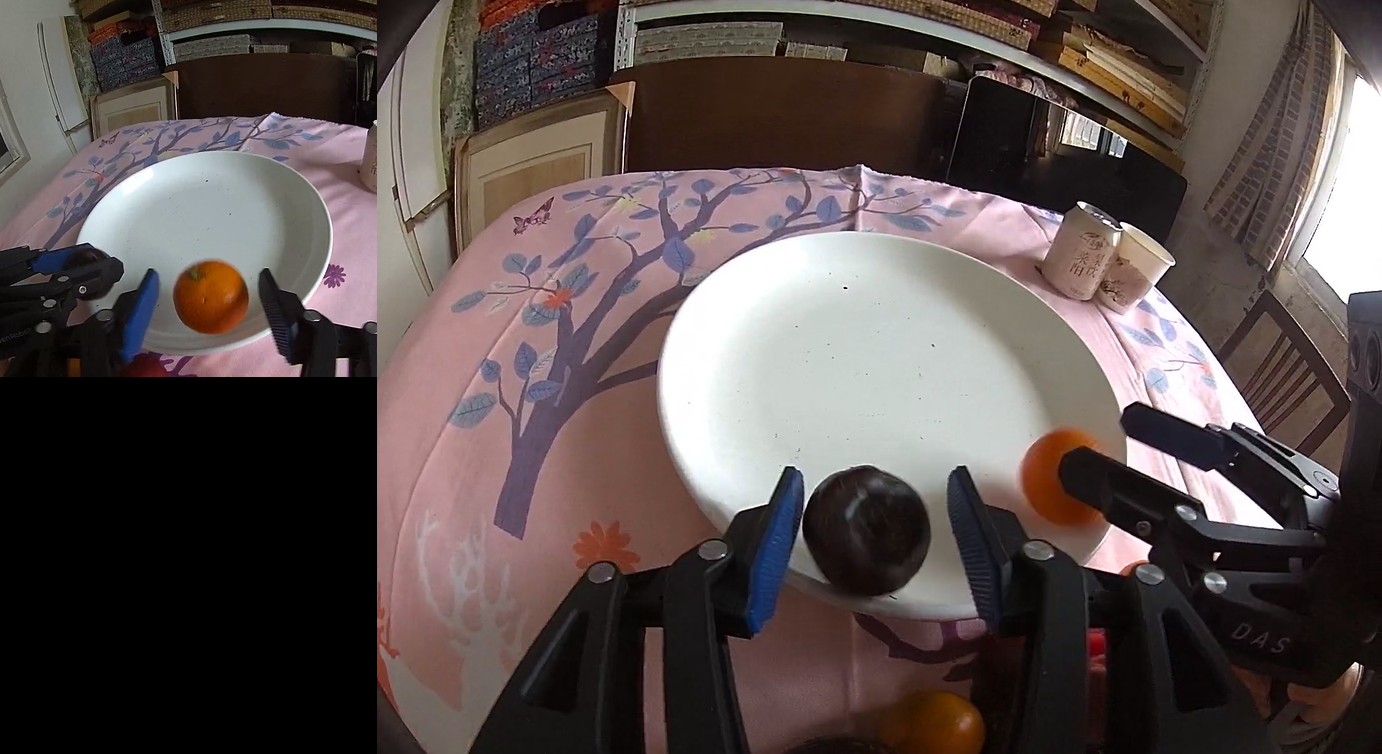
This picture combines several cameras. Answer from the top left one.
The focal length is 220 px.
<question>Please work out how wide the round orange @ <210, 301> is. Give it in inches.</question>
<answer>1.6 inches.</answer>
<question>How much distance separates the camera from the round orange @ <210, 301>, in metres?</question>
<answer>0.101 metres.</answer>
